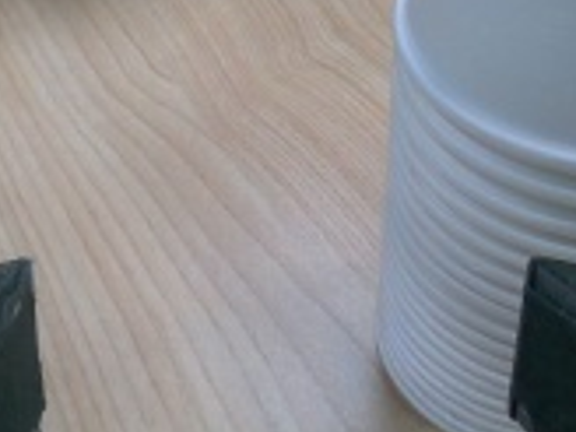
**Question:** Out of the point at (279, 402) and the point at (398, 247), which is closer in?
**Answer:** The point at (398, 247), I think.

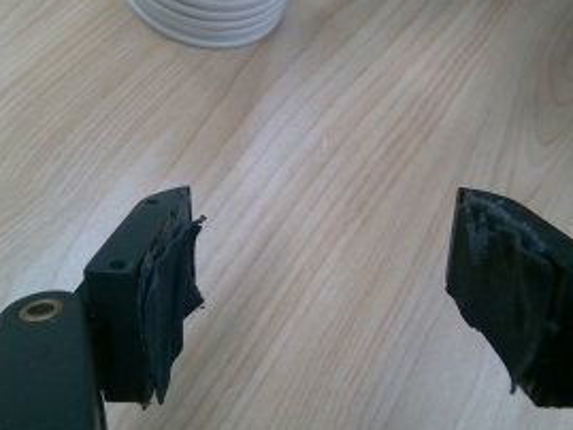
**Question:** Out of the point at (431, 203) and the point at (333, 414), which is closer in?
**Answer:** The point at (333, 414), I think.

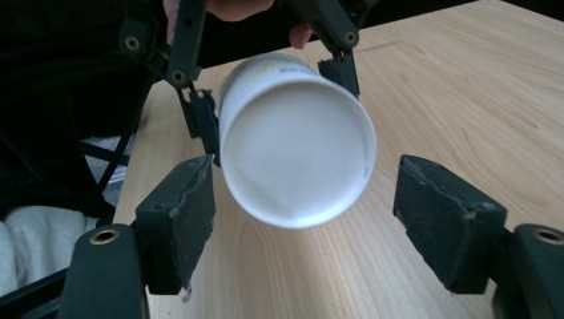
**Question:** Out of the point at (144, 132) and the point at (548, 148), which is closer in?
**Answer:** The point at (548, 148), I think.

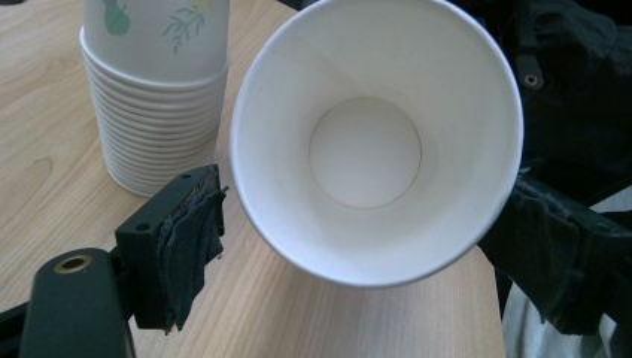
**Question:** Out of the point at (240, 266) and the point at (178, 311), which is closer in?
**Answer:** The point at (178, 311), I think.

